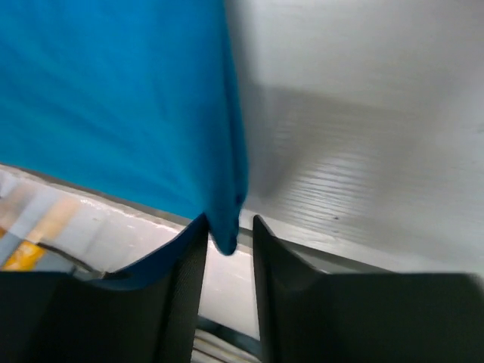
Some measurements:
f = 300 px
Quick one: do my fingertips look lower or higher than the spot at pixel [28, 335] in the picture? higher
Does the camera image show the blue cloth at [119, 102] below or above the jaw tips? above
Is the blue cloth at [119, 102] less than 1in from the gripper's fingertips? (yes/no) no
